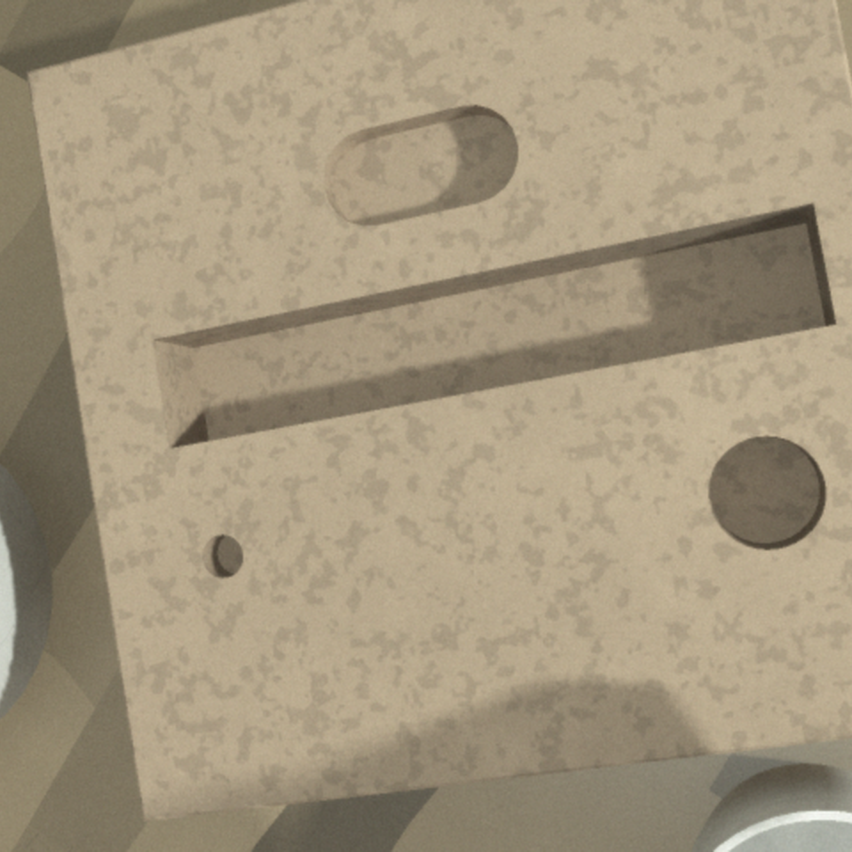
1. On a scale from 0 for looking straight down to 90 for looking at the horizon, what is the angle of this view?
12°
